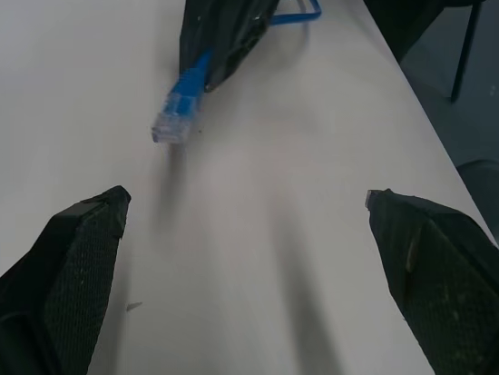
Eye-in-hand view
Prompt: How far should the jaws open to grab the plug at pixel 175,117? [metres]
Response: 0.012 m.

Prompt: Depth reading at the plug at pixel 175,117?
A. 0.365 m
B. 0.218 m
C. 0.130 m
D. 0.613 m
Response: C

